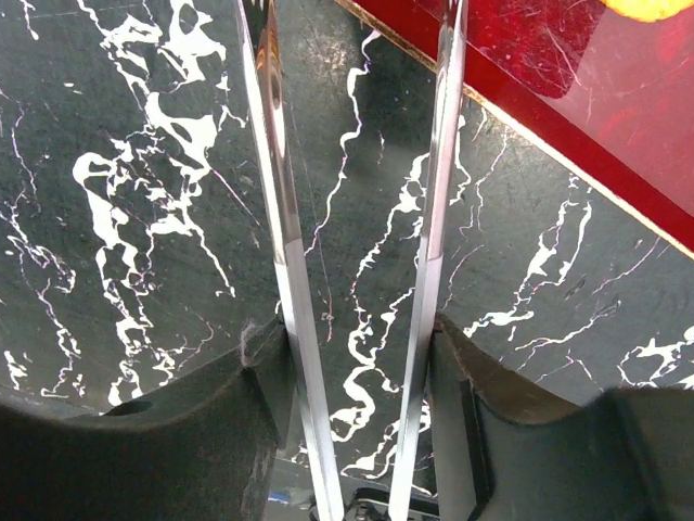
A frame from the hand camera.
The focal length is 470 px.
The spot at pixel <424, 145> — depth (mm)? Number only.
178
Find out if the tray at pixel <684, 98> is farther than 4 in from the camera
Yes
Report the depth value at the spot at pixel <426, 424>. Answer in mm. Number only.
297
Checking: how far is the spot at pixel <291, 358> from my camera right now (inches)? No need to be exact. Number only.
5
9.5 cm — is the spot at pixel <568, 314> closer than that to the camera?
No
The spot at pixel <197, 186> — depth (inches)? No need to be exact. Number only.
8
